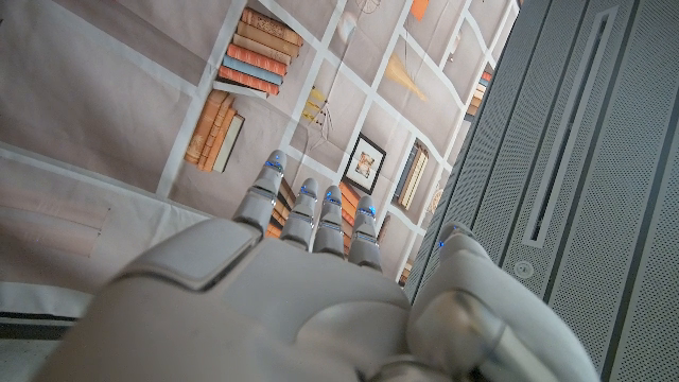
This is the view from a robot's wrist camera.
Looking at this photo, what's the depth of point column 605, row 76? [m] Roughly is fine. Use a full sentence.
Looking through the camera, point column 605, row 76 is about 1.12 metres away.
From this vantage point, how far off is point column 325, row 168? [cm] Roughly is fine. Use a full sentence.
Point column 325, row 168 appears at a camera distance of 53 centimetres.
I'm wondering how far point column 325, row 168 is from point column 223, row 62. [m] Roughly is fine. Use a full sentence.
The vector from point column 223, row 62 to point column 325, row 168 has a length of 0.26 metres.
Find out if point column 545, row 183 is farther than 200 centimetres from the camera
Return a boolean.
false
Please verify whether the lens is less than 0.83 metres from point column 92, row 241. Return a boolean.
true
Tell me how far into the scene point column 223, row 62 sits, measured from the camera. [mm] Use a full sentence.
From the viewpoint of this photo, point column 223, row 62 is 408 millimetres away.
